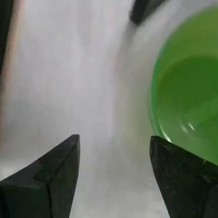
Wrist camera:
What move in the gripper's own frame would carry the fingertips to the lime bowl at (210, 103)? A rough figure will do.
Right: 0.08 metres / up: 0.01 metres / forward: 0.05 metres.
